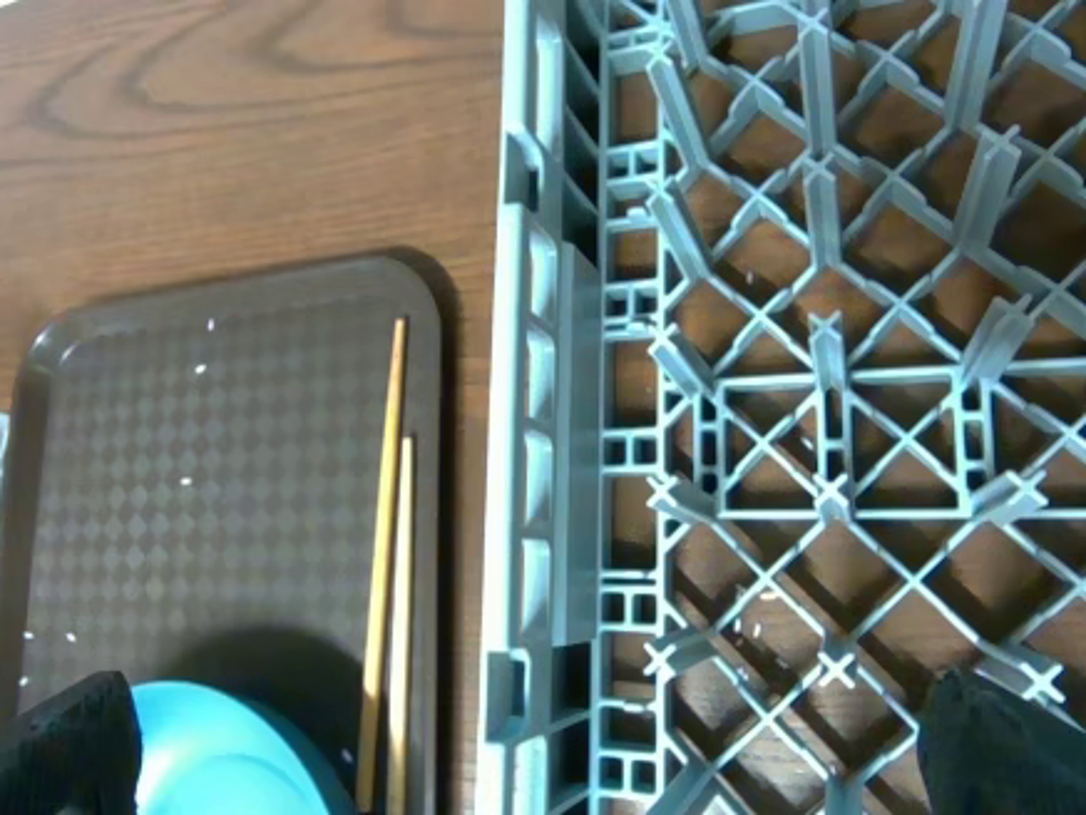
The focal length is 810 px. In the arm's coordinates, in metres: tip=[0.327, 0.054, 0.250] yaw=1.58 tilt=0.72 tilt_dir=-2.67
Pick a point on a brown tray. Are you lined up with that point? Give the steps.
Brown tray: at (200, 388)
Where the gripper would land if lowered vertically: (769, 645)
Offset right in the image ≈ -0.306 m
Offset up in the image ≈ 0.136 m
Image right, in the arm's axes = (cos(yaw), sin(yaw)) = (cos(1.58), sin(1.58)) = (-0.009, 1.000)
Image up, in the arm's axes = (-sin(yaw), cos(yaw)) = (-1.000, -0.009)
Move = offset right * image right + offset up * image up = -0.306 * (-0.009, 1.000) + 0.136 * (-1.000, -0.009) = (-0.133, -0.307) m
New position = tip + move = (0.327, 0.054) + (-0.133, -0.307) = (0.194, -0.253) m
Distance to move = sqrt((-0.133)^2 + (-0.307)^2) = 0.335 m
Lined up (within 0.02 m)? 0.335 >= 0.02, so no
